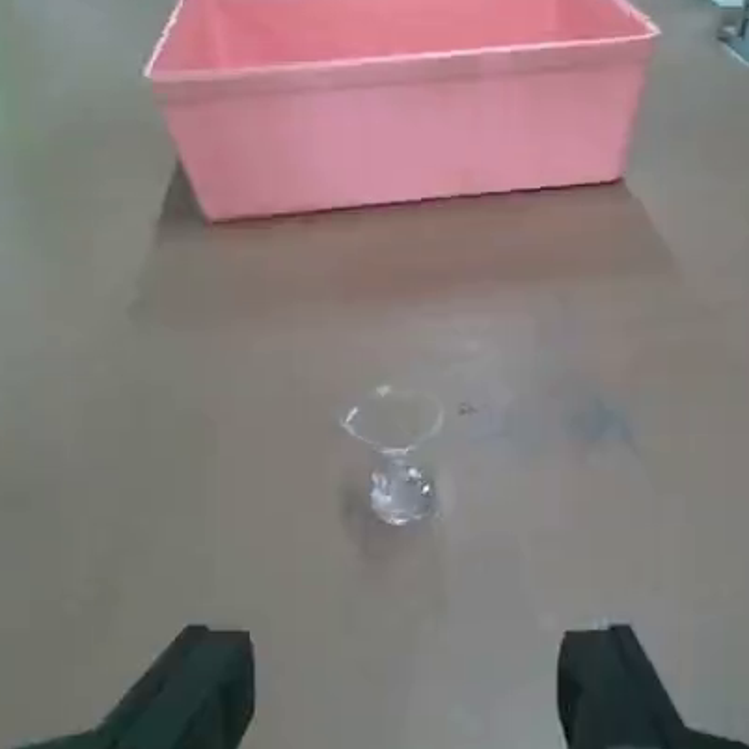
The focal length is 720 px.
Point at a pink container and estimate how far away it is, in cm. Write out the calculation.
Location: (321, 88)
Opposite edges: (161, 101), (649, 53)
Size in pixels = √((649 − 161)² + (101 − 53)²) = 490 px
Actual size ≈ 30.4 cm
Depth = focal length × actual size ÷ size in pixels = 720 × 30.4 ÷ 490 = 44.7 cm
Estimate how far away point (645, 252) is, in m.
0.458
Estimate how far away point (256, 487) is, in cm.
32.9
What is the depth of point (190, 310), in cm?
42.8
